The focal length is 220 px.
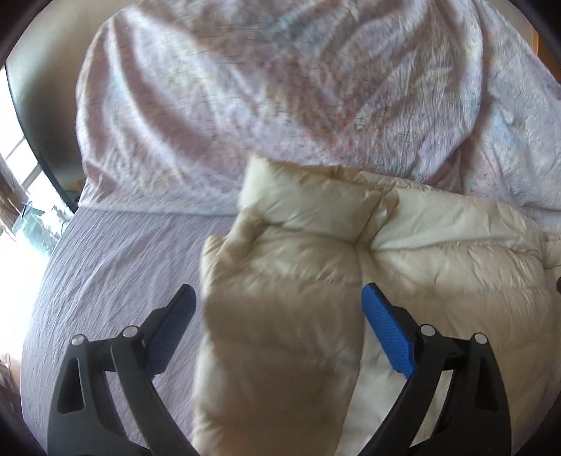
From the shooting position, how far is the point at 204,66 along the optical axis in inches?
6.69

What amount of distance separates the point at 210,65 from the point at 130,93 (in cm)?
13.0

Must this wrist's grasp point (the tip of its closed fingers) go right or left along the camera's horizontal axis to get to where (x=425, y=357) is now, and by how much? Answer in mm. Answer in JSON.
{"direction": "right", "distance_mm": 49}

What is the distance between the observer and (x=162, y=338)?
6.8 cm

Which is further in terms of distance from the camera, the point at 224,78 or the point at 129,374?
the point at 224,78

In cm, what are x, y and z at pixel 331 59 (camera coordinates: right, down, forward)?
(4.9, -16.4, 15.5)

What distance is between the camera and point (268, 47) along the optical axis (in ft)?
0.502

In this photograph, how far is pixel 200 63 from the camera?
0.551ft

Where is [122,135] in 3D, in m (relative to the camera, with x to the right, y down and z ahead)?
(-0.231, -0.138, 0.229)

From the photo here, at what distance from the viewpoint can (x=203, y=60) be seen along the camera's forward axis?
16.5 centimetres

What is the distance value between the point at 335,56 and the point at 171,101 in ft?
0.624

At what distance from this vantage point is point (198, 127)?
0.224 meters

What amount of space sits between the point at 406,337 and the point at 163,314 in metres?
0.097

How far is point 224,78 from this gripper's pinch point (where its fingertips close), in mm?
207

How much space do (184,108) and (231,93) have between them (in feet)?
0.209

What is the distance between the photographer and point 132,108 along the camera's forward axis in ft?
0.674

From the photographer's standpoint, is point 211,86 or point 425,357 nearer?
point 425,357

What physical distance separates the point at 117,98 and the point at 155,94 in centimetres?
8.1

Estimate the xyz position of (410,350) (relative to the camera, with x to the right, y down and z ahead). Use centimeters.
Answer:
(4.6, 4.3, 5.7)

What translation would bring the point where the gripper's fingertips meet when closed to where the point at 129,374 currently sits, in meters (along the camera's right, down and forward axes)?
(-0.045, 0.009, -0.089)

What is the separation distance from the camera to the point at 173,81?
0.184 metres

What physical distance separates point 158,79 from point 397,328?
31.4 cm

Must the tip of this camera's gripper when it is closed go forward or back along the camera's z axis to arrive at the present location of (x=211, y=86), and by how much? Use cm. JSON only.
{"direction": "forward", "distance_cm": 5.6}

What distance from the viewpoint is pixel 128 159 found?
0.795 ft
